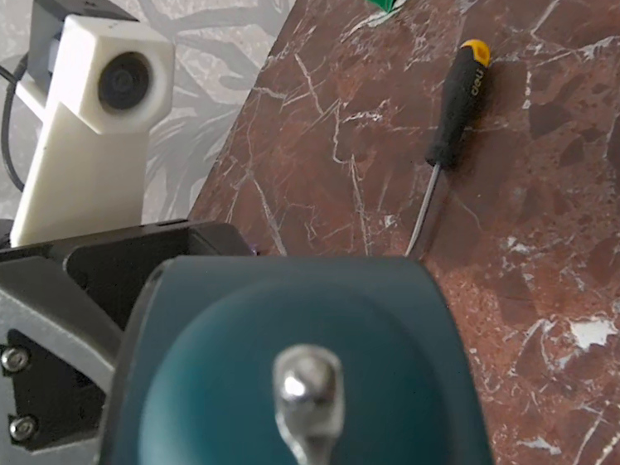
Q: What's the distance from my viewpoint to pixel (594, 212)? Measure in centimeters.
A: 30.0
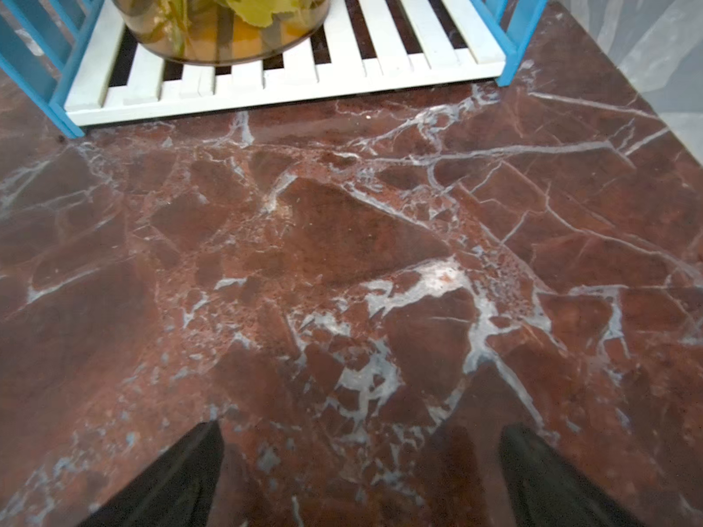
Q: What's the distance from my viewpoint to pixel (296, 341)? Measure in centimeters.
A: 13.3
